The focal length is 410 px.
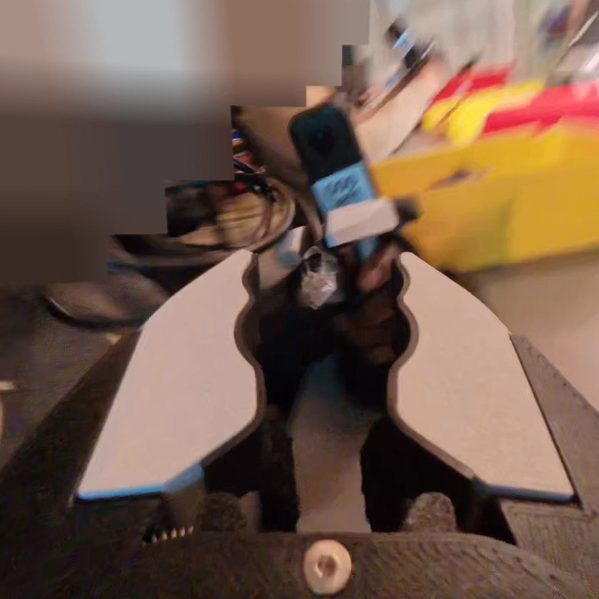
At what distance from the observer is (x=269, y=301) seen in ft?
1.147

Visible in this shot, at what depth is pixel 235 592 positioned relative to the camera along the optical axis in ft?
0.163

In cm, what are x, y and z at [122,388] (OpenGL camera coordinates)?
(-3.3, -1.6, -8.1)

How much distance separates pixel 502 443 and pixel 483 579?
2.4 cm

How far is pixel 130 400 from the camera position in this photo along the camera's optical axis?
3.10 inches

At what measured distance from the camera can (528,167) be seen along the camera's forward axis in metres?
0.574

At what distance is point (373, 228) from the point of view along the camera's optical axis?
0.188 m

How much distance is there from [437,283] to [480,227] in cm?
35.8

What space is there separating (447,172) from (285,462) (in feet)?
1.593

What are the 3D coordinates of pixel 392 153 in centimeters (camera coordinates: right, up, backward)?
(21.3, 33.5, -91.0)

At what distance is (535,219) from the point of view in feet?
1.366

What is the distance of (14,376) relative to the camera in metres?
0.218

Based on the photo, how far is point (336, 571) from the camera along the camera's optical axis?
5.4cm

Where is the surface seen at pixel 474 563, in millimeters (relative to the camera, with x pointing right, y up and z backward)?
(21, -32, -51)

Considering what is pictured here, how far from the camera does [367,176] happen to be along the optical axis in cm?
29.7

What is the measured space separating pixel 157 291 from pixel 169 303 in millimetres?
231
